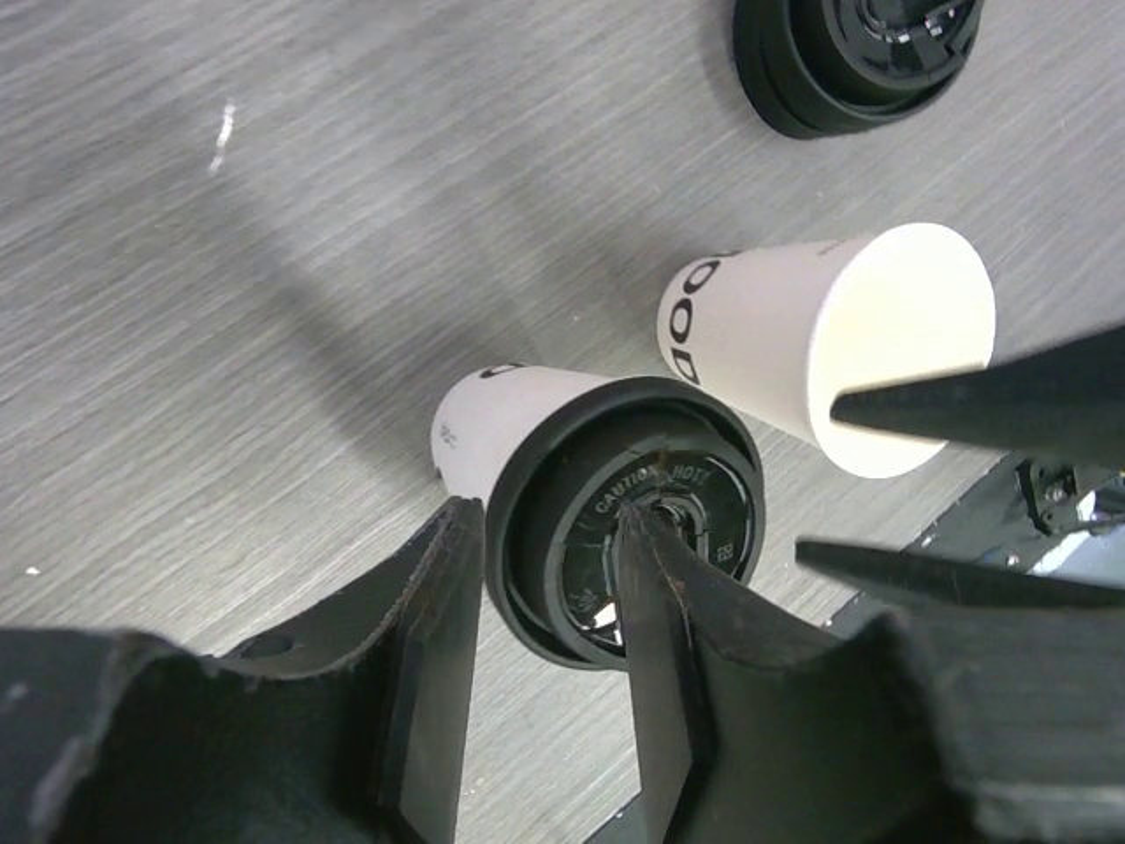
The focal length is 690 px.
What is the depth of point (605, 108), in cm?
28.2
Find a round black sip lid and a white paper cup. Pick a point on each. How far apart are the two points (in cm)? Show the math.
Round black sip lid: at (654, 443), depth ≈ 17.7 cm
White paper cup: at (779, 329), depth ≈ 22.8 cm
Offset across the image ≈ 6.0 cm
Depth offset = 22.8 - 17.7 = 5.1 cm
Straight-line distance = √(offset across the image² + depth offset²) = √(6.0² + 5.1²) = 7.9 cm
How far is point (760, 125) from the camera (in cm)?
31.5
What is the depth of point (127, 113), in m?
0.214
